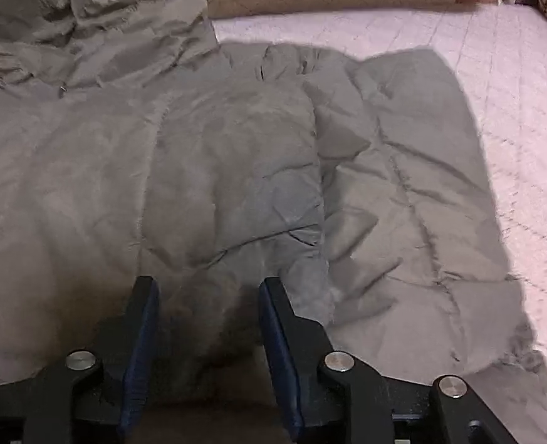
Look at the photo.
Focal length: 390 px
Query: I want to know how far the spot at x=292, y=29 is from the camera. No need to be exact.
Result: 36 cm.
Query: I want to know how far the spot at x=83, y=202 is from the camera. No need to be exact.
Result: 15 cm.
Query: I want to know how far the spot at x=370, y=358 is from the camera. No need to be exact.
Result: 14 cm.
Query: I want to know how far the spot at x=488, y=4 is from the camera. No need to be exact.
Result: 42 cm.
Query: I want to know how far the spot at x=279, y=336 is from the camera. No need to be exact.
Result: 9 cm.
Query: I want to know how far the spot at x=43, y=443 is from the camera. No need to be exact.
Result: 5 cm.
